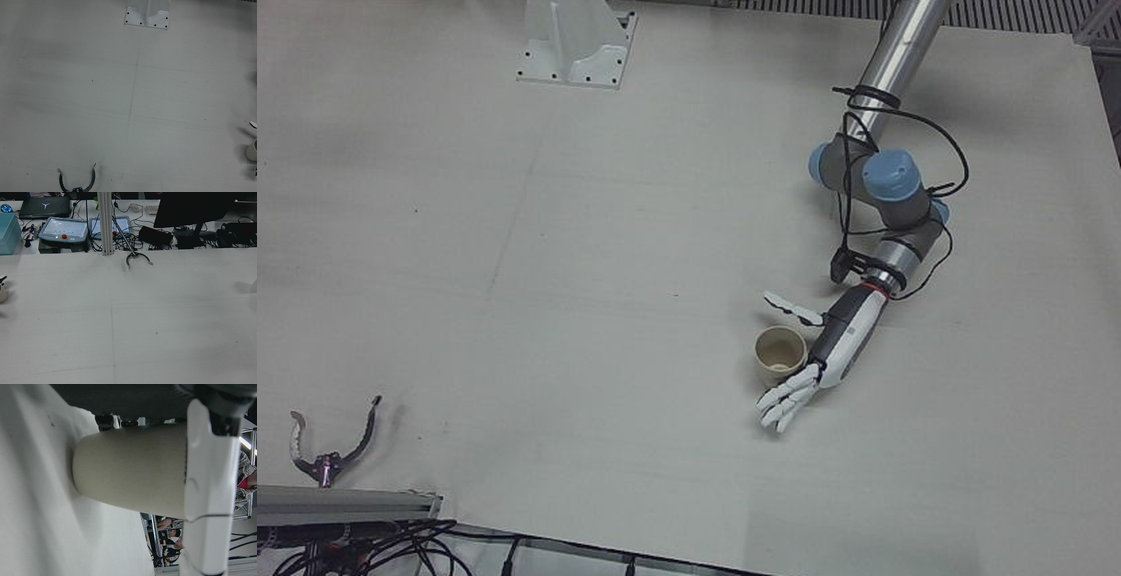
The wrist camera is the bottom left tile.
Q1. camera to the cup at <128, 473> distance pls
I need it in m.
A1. It's 0.144m away.

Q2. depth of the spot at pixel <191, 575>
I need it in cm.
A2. I'd say 9.5cm.

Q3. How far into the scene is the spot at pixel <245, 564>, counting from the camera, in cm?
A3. 64.2cm, roughly.

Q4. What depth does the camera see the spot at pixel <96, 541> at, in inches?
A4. It's 8.5in away.

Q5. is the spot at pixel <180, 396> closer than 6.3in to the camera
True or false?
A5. true

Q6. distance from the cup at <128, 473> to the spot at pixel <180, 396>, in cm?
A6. Approximately 7.1cm.

